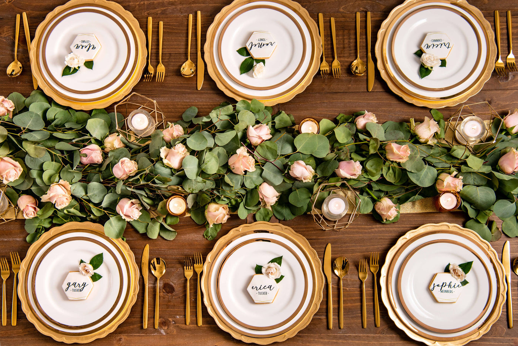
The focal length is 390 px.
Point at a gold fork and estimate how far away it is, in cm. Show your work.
Position in the image: (374, 272)
Opposite edges: (374, 252), (377, 326)
Size in pixels = sqrt((377 - 374)**2 + (326 - 252)**2) = 74 px
Actual size ~ 20.4 cm
Depth = focal length * actual size / size in pixels = 390 * 20.4 / 74 = 107.5 cm
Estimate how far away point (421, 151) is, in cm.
102.7
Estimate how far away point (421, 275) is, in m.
1.06
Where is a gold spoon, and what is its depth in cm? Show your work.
Position in the image: (340, 273)
Opposite edges: (340, 257), (340, 328)
Size in pixels = 328 - 257 = 71 px
Actual size ~ 19.7 cm
Depth = focal length * actual size / size in pixels = 390 * 19.7 / 71 = 108.2 cm
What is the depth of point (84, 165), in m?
1.05
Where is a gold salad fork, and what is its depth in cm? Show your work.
Position in the image: (199, 295)
Opposite edges: (198, 252), (199, 326)
Size in pixels = sqrt((199 - 198)**2 + (326 - 252)**2) = 74 px
Actual size ~ 20.3 cm
Depth = focal length * actual size / size in pixels = 390 * 20.3 / 74 = 107.0 cm
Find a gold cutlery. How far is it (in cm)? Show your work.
Position in the image: (329, 285)
Opposite edges: (328, 243), (331, 328)
Size in pixels = sqrt((331 - 328)**2 + (328 - 243)**2) = 85 px
Actual size ~ 23.4 cm
Depth = focal length * actual size / size in pixels = 390 * 23.4 / 85 = 107.4 cm
